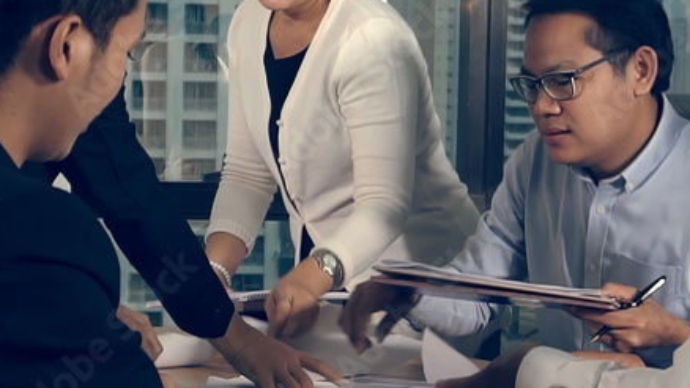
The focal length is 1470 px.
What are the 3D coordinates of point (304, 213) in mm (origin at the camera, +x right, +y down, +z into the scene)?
(-83, 41, 3024)

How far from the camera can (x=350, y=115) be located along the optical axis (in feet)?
9.37

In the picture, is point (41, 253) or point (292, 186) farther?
point (292, 186)

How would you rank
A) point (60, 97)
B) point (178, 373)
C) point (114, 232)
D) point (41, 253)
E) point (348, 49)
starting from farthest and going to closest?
point (348, 49), point (178, 373), point (114, 232), point (60, 97), point (41, 253)

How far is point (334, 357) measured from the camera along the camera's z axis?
2.25 m

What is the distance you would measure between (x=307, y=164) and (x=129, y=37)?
1.76 m

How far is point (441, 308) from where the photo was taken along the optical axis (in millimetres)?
2429

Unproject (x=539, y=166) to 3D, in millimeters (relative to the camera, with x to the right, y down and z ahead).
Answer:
(332, -46, 2549)

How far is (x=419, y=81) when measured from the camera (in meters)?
2.93

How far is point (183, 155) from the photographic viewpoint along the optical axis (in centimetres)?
430

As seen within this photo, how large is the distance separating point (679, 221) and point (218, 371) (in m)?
0.73

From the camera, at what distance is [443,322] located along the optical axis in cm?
242

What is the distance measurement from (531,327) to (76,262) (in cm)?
377

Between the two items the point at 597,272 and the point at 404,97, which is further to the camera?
the point at 404,97

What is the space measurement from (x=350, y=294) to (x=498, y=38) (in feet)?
7.75

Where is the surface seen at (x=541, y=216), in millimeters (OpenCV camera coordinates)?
(333, 40, 2535)

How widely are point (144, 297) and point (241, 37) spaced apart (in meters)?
1.37

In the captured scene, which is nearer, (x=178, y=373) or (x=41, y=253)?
(x=41, y=253)

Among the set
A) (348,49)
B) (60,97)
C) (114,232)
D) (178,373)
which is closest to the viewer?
(60,97)

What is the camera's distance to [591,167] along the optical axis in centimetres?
232

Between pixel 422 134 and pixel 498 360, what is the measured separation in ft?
4.37

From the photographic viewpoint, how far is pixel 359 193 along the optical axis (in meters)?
2.81

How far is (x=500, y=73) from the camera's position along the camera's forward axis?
452 centimetres
